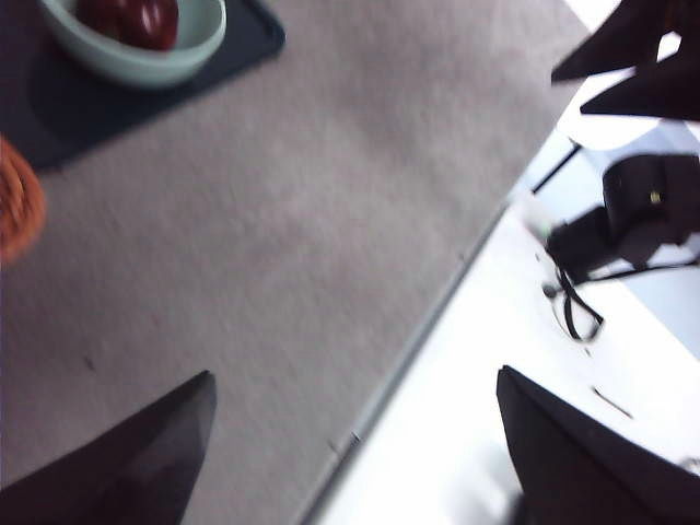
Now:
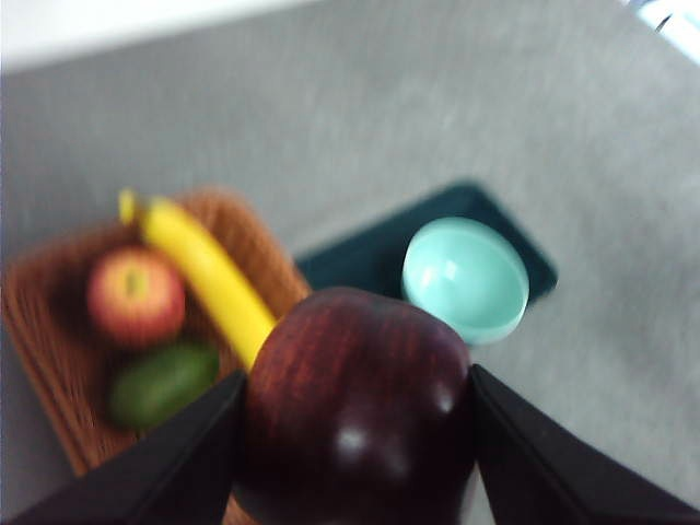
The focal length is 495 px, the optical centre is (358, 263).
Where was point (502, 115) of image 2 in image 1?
out of view
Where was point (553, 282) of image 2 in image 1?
[280, 41]
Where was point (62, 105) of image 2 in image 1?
out of view
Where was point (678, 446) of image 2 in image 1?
[419, 216]
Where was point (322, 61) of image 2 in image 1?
out of view
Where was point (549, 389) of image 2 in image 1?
[278, 160]
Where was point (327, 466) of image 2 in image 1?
moved
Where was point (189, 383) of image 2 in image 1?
out of view
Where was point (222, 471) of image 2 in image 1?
on the gripper
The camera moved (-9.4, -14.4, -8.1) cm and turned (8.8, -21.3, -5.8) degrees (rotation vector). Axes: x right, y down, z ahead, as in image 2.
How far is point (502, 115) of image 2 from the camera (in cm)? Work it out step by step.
In image 1: out of view, so can't triangulate
Depth ≈ 65.8 cm
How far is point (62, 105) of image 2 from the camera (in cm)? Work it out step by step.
In image 1: out of view, so can't triangulate
Depth ≈ 50.6 cm
